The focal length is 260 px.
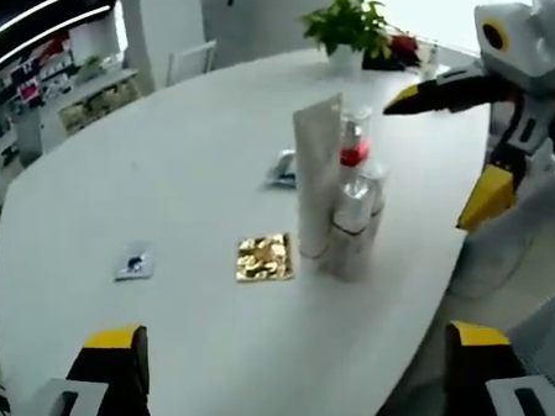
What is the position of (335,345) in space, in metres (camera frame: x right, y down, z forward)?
(0.054, 0.129, 0.218)

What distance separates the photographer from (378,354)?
204 millimetres

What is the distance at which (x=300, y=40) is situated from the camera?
7.251ft

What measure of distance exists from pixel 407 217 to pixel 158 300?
33.5 cm

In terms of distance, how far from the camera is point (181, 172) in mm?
453

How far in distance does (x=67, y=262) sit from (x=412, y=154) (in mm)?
638

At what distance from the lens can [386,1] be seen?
1.543m

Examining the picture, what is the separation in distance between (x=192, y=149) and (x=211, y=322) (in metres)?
0.375

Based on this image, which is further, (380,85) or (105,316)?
(380,85)

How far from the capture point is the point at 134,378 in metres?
0.063

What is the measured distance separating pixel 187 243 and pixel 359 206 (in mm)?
226

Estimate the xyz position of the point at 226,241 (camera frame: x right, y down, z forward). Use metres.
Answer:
(-0.064, 0.042, 0.325)

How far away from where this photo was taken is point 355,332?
0.738 feet

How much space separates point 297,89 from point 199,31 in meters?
2.287

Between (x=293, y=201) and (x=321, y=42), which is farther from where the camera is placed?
(x=321, y=42)

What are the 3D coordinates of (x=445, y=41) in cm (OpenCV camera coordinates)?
(132.6, -136.3, 146.2)

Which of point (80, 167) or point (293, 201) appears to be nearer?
point (293, 201)

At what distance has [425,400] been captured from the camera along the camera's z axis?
0.159 m

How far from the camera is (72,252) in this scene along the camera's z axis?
324mm

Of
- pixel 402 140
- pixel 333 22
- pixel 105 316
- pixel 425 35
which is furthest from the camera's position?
pixel 425 35

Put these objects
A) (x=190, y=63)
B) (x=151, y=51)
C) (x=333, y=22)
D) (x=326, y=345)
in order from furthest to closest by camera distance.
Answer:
(x=151, y=51) → (x=190, y=63) → (x=333, y=22) → (x=326, y=345)

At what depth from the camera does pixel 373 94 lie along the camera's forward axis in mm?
728

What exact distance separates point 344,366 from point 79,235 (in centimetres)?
43.7
